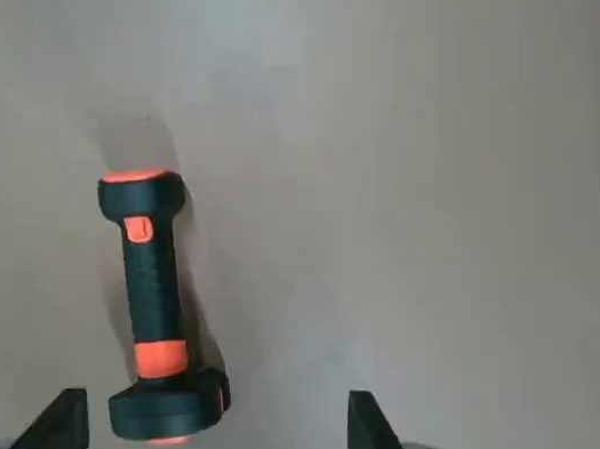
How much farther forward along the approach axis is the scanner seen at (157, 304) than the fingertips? Looks like 11.3 cm.
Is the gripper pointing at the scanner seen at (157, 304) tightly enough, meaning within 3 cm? nope
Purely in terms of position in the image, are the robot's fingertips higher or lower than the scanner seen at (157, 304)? In the image, the robot's fingertips appear lower than the scanner seen at (157, 304).
